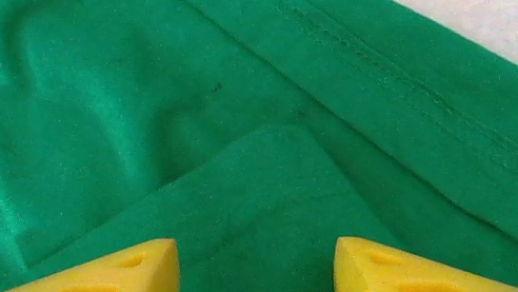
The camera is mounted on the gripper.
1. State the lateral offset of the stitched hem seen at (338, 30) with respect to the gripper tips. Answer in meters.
0.025 meters right or so.
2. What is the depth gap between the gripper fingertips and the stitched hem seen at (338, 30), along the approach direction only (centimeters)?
5.1 centimeters forward.
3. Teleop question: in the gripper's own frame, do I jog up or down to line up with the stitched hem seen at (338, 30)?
The gripper should go up.
